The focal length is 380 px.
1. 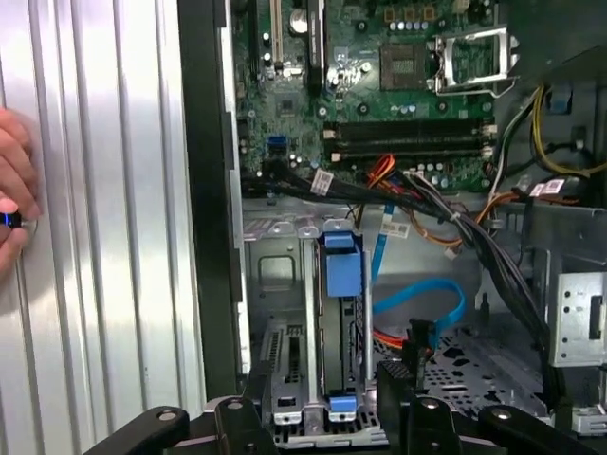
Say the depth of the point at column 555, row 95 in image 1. 14.3 inches
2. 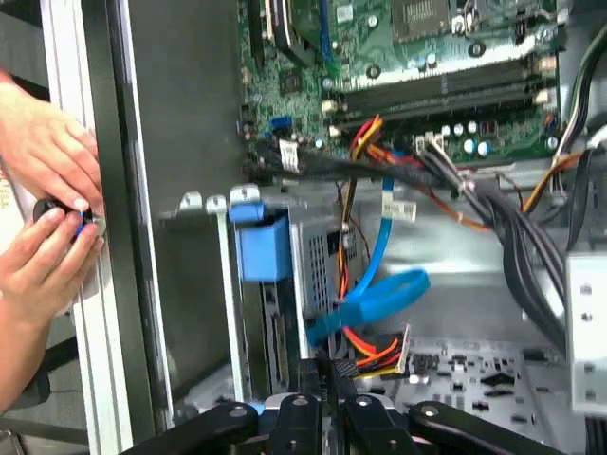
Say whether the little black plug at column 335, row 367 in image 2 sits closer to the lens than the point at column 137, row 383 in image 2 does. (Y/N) Y
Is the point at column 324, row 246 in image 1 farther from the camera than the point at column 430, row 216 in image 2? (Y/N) N
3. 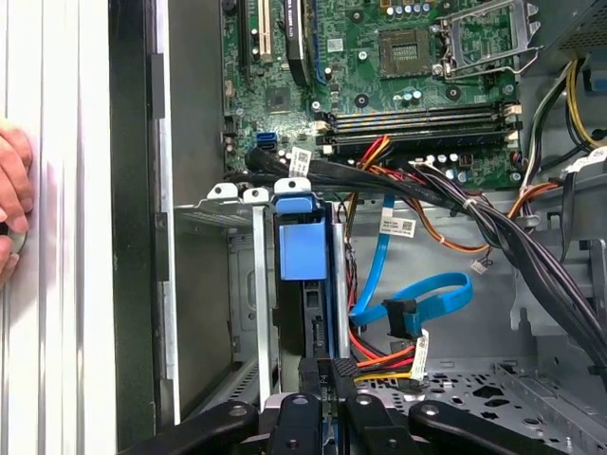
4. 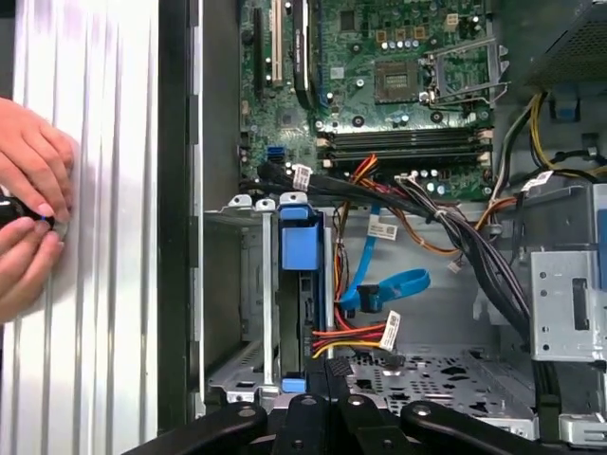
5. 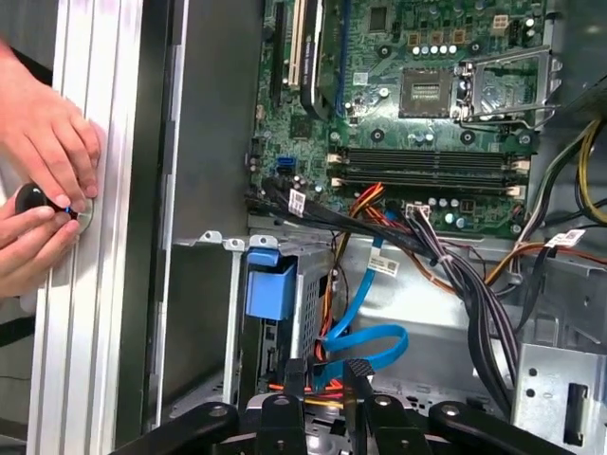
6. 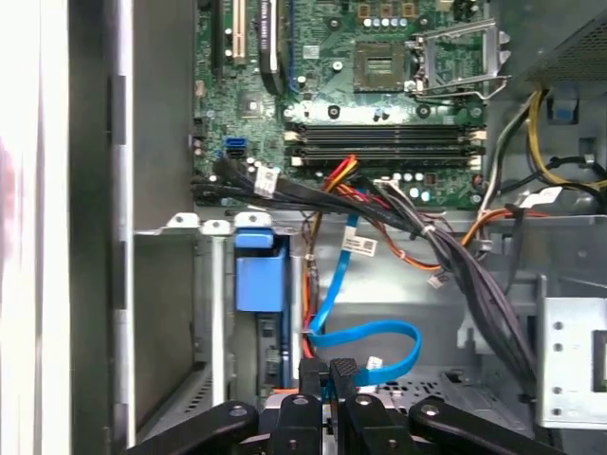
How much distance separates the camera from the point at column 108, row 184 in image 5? 17.6 inches
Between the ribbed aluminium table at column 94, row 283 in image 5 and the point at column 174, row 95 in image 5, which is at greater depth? the ribbed aluminium table at column 94, row 283 in image 5
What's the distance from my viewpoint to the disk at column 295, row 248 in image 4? 9.2 inches
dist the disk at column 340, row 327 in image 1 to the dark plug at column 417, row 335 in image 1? 2.0 inches
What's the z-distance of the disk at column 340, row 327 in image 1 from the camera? 9.5 inches
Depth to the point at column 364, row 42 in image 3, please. 12.6 inches
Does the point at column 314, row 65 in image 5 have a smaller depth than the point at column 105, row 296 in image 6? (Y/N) N
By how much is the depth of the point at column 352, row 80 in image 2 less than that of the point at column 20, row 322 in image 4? 5.2 inches
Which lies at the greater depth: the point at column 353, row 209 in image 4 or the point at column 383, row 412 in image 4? the point at column 353, row 209 in image 4
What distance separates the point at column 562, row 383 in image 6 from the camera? 6.8 inches
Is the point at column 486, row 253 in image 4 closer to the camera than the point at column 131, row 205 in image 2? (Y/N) N
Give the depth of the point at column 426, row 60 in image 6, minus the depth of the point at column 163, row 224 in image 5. 3.3 inches
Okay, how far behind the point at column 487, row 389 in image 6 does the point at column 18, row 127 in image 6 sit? 1.9 inches
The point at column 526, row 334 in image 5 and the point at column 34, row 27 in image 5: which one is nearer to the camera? the point at column 526, row 334 in image 5
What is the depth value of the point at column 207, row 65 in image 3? 11.3 inches
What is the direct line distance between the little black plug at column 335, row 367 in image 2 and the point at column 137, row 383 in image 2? 5.0 inches
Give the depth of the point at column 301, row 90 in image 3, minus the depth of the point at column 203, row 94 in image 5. 2.6 inches
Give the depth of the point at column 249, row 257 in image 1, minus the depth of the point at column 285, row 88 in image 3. 2.3 inches
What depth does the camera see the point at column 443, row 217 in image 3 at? 12.4 inches
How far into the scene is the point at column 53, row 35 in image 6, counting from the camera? 13.8 inches
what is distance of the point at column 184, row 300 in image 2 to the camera 9.7 inches
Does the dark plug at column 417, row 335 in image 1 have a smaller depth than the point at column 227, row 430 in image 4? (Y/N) N
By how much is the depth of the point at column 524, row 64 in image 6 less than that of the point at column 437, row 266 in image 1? 5.1 inches
